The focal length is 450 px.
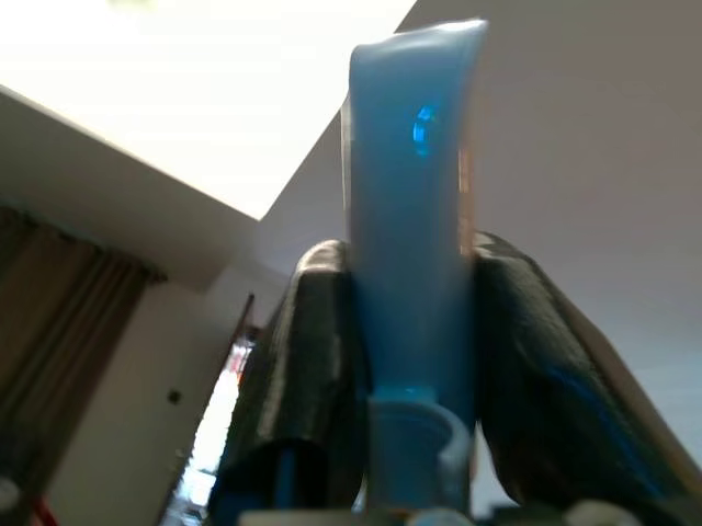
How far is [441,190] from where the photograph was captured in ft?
0.22

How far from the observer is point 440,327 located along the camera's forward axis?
71 millimetres

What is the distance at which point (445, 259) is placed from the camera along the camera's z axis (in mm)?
69

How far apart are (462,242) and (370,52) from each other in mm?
35

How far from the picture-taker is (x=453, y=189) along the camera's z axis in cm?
6.8

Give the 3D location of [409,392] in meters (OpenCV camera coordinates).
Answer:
(0.010, 0.022, 0.074)

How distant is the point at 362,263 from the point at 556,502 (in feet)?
0.23

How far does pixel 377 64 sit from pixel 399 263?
1.25 inches

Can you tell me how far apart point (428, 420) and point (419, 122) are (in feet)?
0.16

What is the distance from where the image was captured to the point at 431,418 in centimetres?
7.3

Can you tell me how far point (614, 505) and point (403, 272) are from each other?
0.07 meters

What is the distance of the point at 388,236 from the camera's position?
71 millimetres

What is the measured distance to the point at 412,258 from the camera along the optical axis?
0.228 ft

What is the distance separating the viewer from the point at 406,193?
2.74 inches

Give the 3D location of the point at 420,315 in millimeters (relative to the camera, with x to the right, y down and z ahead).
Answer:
(11, 9, 70)

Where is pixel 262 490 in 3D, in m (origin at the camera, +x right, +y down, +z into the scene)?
(-0.019, 0.048, 0.093)

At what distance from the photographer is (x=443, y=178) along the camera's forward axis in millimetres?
67
